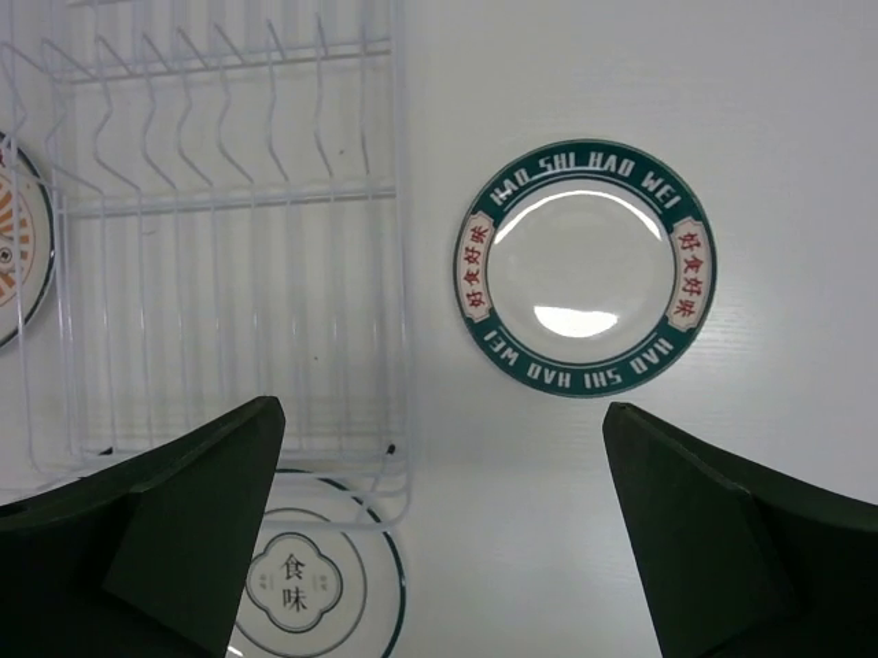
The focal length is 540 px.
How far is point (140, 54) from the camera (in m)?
0.426
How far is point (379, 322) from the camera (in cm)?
40.7
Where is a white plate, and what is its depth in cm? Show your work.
Position in the image: (34, 259)
Endpoints: (27, 156), (27, 321)
Size in pixels = 321 - 156 = 165 px
True size: about 13.5 cm
Depth = focal length * true size / size in pixels = 540 * 13.5 / 165 = 44.2 cm
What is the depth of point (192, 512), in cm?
9.8
